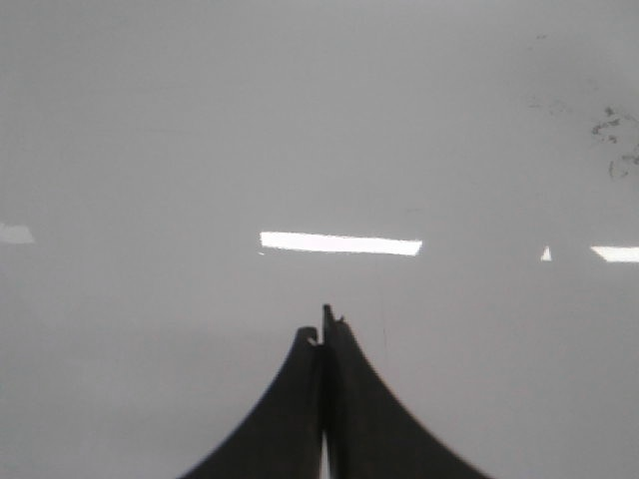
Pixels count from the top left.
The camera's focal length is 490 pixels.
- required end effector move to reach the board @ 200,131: 9.4cm to the left, then 0.8cm up, then 28.0cm forward
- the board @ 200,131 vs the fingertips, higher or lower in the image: higher
